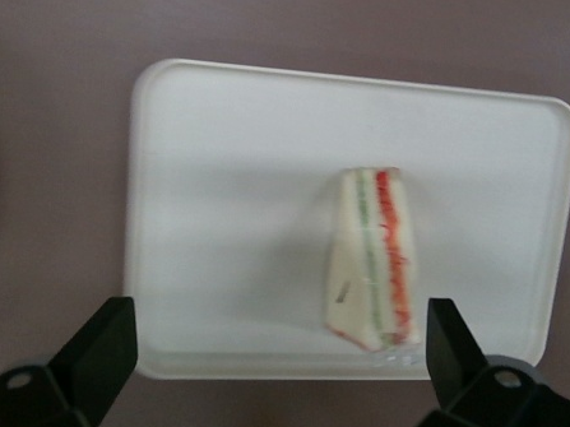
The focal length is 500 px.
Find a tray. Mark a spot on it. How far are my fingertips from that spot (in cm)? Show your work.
Where the fingertips would meet: pixel (285, 305), depth ≈ 16.3 cm
Tray: pixel (218, 166), depth ≈ 40.4 cm
Forward = object depth - fingertip depth = 40.4 - 16.3 = 24.1 cm
Right of the fingertips ≈ -7.3 cm
Down from the fingertips ≈ -3.7 cm
Total distance = √(forward² + right² + down²) = √(24.1² + (-7.3)² + (-3.7)²) = 25.5 cm
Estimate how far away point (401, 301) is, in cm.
35.8
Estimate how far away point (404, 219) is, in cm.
40.3
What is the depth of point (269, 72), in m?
0.399
